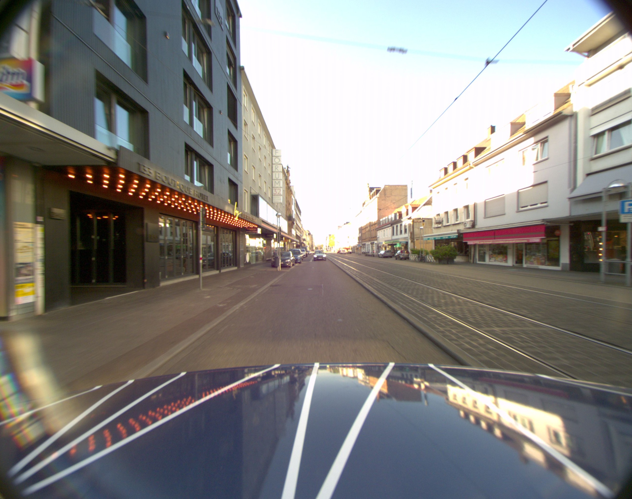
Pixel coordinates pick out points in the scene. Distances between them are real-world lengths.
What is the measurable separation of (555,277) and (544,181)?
7.75m

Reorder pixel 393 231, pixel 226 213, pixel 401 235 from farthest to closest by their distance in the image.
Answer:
pixel 393 231 > pixel 401 235 > pixel 226 213

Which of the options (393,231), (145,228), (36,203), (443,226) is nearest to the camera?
(36,203)

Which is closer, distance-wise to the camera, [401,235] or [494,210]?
[494,210]

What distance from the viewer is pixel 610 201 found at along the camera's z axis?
1219cm

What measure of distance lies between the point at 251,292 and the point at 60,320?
16.6ft

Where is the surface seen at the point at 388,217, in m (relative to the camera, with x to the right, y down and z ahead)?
(17.60, -8.59, 55.21)

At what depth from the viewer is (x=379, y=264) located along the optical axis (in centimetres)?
2337

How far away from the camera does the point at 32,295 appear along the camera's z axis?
499 cm

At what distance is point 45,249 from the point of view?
521cm

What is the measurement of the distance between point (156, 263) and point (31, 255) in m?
3.88

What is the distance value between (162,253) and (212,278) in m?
3.70

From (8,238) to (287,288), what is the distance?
7500mm

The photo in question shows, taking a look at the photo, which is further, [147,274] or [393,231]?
[393,231]

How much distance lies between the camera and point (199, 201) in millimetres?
8450

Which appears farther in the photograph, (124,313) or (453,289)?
(453,289)

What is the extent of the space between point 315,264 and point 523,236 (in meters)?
17.6

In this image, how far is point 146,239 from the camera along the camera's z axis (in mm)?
8254

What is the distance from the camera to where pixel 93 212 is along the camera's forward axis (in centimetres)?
812

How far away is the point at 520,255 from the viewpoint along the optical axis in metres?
18.8

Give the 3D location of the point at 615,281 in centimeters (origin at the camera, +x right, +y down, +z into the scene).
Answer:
(1536, 149, 1144)

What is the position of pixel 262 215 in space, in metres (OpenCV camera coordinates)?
(-5.48, -3.70, 22.33)

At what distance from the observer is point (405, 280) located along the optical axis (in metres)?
11.4
